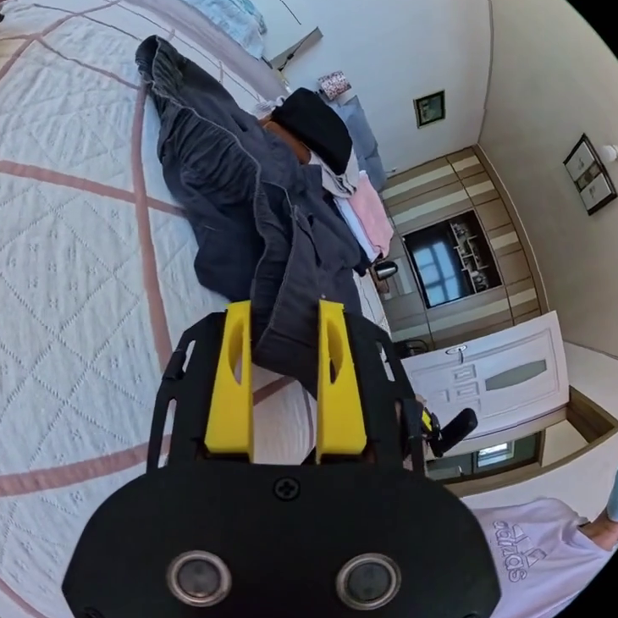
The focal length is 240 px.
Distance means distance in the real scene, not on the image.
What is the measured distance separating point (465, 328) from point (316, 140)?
4.004 m

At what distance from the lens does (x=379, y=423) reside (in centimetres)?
6.9

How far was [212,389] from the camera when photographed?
7.3cm

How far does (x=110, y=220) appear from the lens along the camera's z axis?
0.136 m

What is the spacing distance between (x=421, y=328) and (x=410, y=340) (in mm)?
286

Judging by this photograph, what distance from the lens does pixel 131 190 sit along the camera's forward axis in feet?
0.520

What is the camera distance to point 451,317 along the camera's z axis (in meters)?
3.638

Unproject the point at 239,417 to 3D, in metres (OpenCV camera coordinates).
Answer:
(-0.021, 0.034, 0.067)

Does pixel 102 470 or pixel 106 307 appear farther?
pixel 106 307

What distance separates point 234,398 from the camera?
0.238 ft

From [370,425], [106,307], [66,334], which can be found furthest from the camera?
[106,307]

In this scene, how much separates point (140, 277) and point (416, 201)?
4.501 metres

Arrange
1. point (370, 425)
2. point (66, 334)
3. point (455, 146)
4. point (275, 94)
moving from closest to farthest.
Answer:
point (370, 425) → point (66, 334) → point (275, 94) → point (455, 146)

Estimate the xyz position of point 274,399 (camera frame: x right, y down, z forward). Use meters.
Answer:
(-0.038, 0.104, 0.261)

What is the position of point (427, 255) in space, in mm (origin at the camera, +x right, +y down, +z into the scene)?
(2081, -912, 3832)

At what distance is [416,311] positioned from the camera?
12.745ft

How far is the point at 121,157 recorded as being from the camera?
0.497 feet

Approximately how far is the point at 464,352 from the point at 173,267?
2557 millimetres

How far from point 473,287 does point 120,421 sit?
4562mm

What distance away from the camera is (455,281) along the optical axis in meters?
3.693

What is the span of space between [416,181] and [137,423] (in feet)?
15.444

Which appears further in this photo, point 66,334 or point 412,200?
point 412,200
